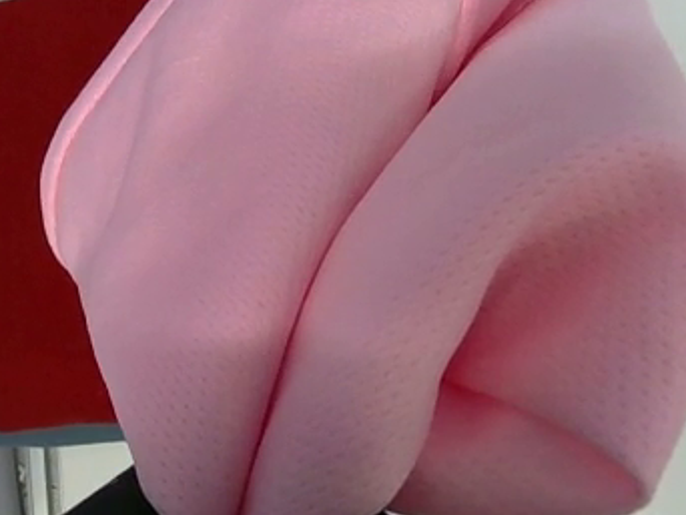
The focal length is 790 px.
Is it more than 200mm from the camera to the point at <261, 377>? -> no
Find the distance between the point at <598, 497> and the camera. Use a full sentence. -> Measured from the camera, the point at <598, 497> is 96mm away.
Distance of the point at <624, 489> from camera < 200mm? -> yes
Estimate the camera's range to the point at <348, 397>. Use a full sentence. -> From where the picture was taken, the point at <348, 397> is about 82mm away.
